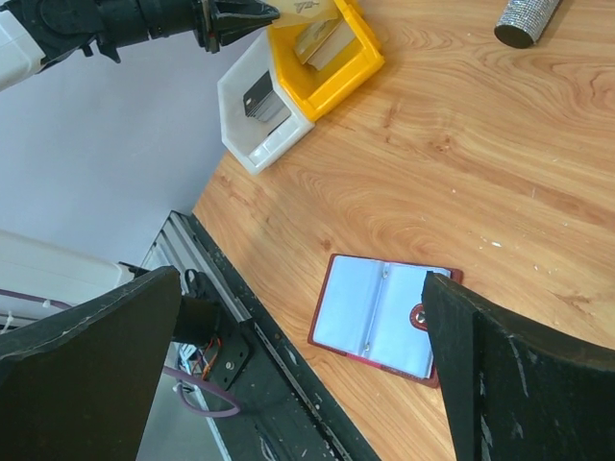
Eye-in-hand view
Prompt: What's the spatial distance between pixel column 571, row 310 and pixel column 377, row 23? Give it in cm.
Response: approx. 44.1 centimeters

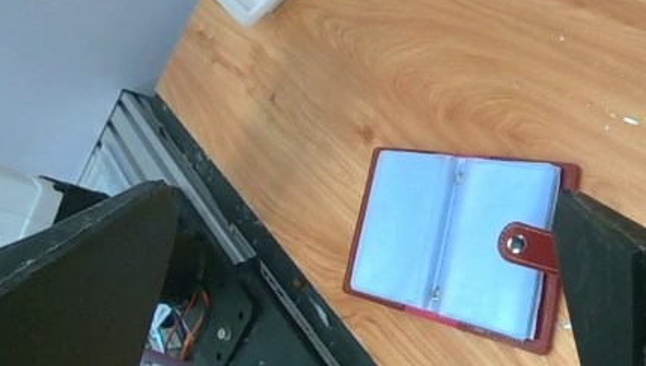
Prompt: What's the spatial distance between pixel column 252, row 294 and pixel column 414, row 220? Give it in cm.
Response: approx. 17.6 centimeters

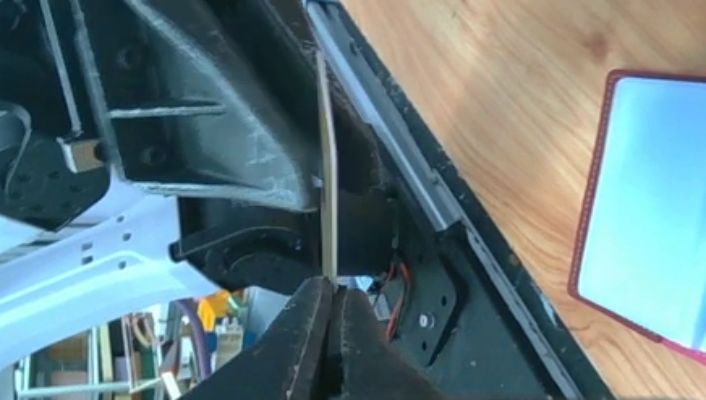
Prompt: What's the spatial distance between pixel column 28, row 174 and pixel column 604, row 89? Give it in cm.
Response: approx. 25.9 centimeters

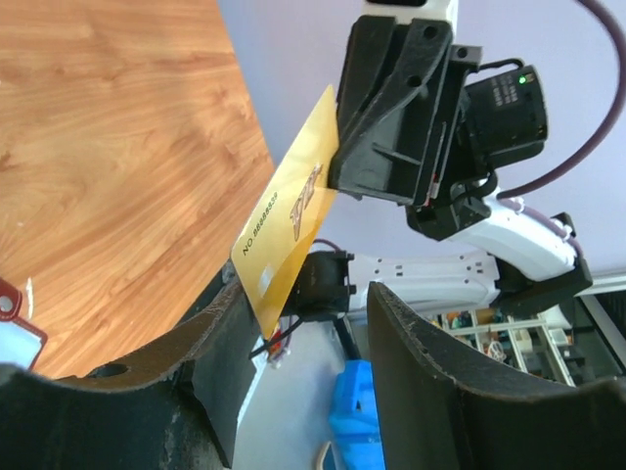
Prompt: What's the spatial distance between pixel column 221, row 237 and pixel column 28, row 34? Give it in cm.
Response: approx. 30.3 centimeters

